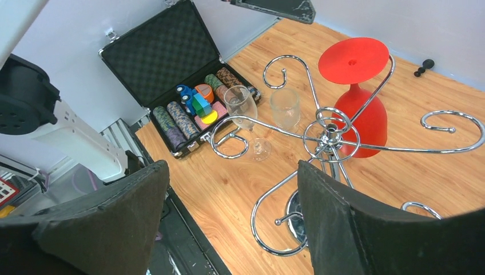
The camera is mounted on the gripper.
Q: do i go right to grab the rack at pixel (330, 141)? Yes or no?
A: Yes.
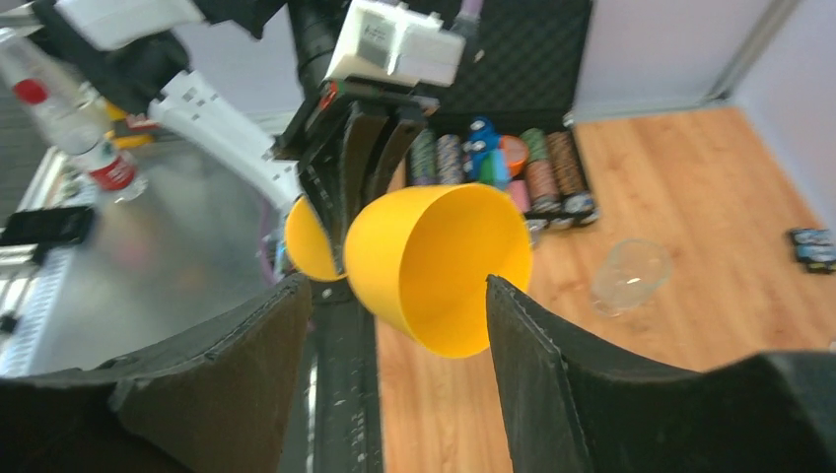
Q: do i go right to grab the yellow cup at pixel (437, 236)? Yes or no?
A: Yes.
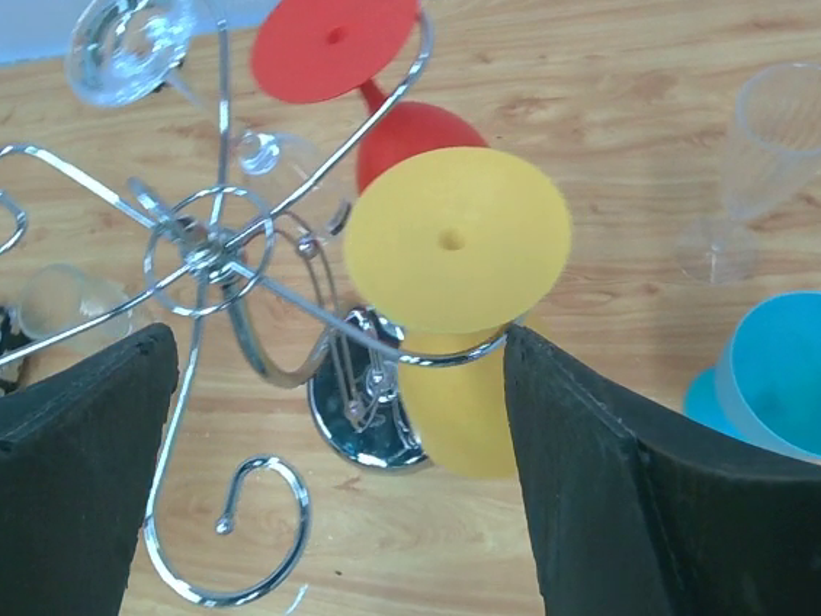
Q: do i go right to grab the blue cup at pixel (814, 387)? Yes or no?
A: Yes.
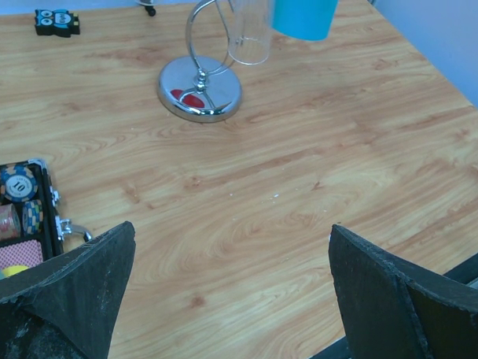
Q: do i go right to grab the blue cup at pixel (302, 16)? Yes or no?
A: Yes.
